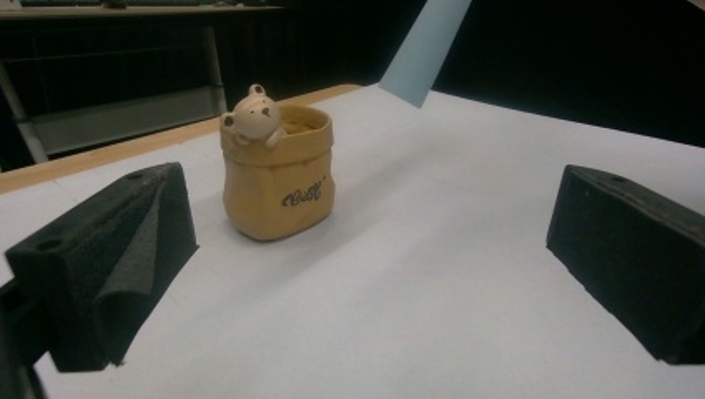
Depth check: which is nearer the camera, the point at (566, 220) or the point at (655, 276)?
Between the point at (566, 220) and the point at (655, 276), the lens is nearest to the point at (655, 276).
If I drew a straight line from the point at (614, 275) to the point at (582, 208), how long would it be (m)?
The point at (614, 275) and the point at (582, 208) sit about 0.017m from each other.
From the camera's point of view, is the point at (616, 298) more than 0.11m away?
No.
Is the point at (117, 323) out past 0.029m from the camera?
Yes.
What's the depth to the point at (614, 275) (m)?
The point at (614, 275) lies at roughly 0.085m from the camera.
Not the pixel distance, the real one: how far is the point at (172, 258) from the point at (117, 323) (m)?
The point at (117, 323) lies at a distance from the point at (172, 258) of about 0.021m.
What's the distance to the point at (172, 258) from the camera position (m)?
From the viewpoint of this photo, the point at (172, 258) is 0.091m away.
